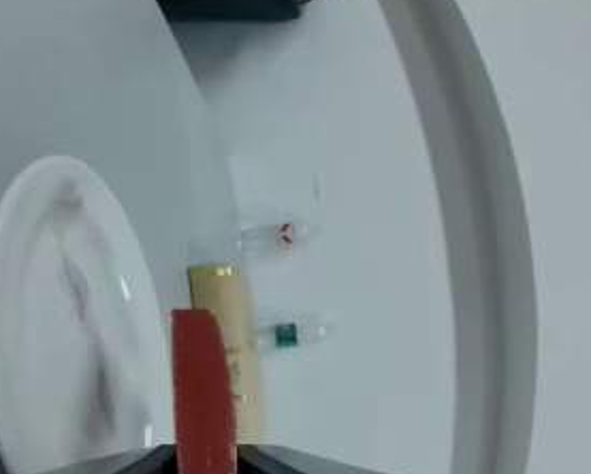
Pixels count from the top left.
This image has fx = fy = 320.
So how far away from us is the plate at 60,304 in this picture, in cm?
9.5cm
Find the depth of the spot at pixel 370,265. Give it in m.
0.909m
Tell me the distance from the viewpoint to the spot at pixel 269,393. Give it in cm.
84.4cm
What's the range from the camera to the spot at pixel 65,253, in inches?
4.1in
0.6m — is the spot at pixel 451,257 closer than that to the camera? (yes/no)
no
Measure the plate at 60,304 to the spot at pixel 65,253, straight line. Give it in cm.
2.1cm
